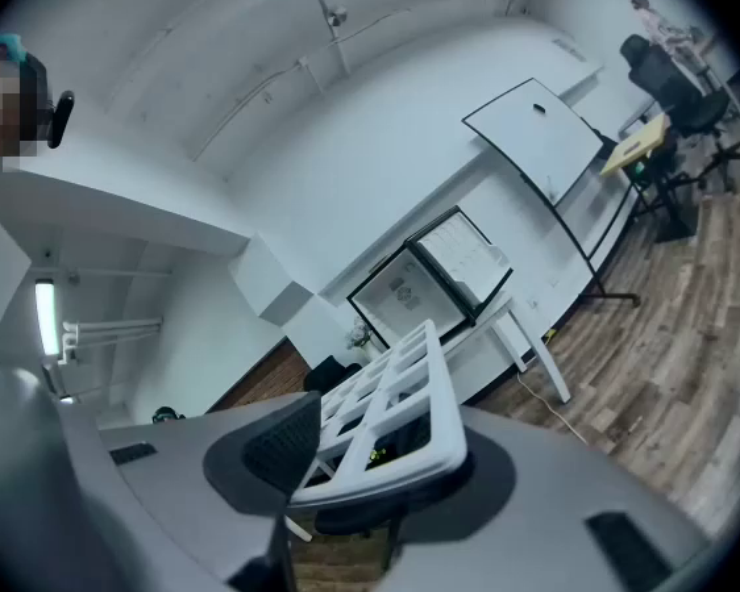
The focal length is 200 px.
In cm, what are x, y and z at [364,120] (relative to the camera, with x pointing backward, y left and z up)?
(-136.2, 2.4, 148.2)

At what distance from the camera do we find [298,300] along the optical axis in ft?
4.478

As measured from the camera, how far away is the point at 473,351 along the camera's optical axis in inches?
52.94

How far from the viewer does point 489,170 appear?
1.306m

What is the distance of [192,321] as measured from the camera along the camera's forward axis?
171.4 cm

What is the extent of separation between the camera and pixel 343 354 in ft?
4.400

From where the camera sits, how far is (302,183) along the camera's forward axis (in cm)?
145.3

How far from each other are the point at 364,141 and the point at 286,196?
2.553ft

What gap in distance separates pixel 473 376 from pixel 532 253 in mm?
1026

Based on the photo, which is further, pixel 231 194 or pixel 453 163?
pixel 231 194

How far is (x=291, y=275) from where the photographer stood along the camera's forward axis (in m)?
1.276

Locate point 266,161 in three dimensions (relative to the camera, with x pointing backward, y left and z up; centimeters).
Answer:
(-152.6, 95.2, 128.7)

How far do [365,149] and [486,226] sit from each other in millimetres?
1094

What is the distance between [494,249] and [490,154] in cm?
102.1

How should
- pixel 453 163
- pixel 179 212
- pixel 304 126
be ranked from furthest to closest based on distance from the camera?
pixel 304 126
pixel 453 163
pixel 179 212

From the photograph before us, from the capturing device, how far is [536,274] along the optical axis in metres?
1.265

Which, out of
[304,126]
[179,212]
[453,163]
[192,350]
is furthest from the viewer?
[192,350]

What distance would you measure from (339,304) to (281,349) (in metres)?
0.696

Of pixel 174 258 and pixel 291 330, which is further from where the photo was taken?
pixel 174 258

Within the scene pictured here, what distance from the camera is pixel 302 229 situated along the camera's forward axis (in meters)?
1.446

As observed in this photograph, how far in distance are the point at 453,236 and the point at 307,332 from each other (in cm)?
113.3

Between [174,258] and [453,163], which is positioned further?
[174,258]

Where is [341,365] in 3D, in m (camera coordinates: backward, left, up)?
(-1.211, 0.177, -0.440)
